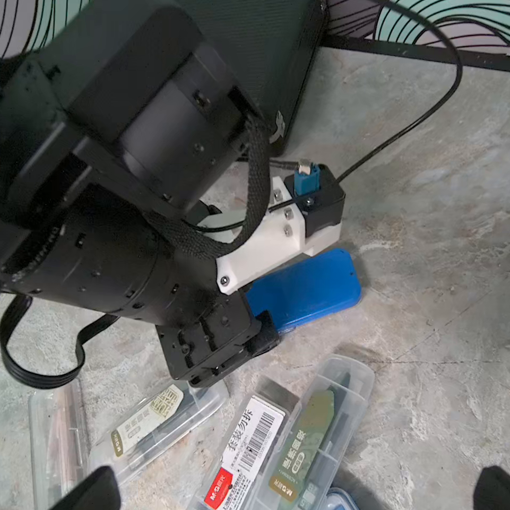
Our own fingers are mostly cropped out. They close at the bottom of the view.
The lateral correction needed for the barcode label near (261, 419) is to the left.
The approach-axis offset between the TCP and the blue case near (311, 289) is 21.3 cm.
Measured left/right from the fingertips, the blue case near (311, 289) sits 1.8 cm to the right.
The fingertips would come level with the barcode label near (261, 419) after a forward move of 14.2 cm.
